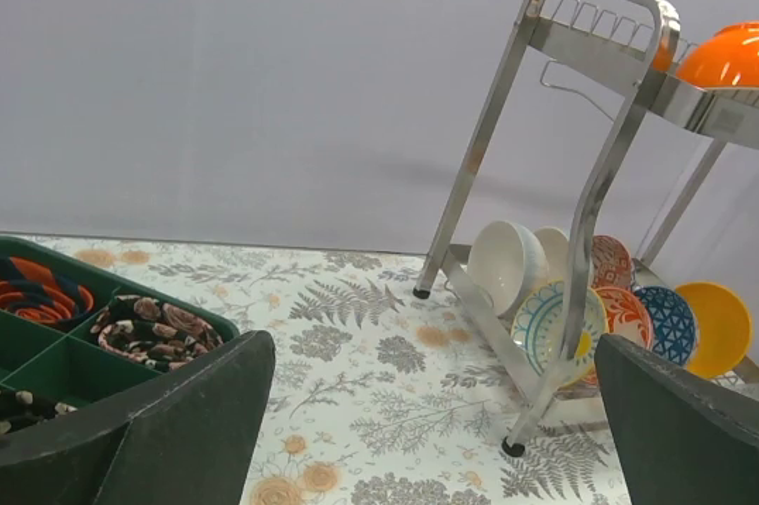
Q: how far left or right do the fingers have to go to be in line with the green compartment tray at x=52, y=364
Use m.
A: Maybe 0.290m left.
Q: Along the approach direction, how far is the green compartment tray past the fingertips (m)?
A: Roughly 0.130m ahead of the tips.
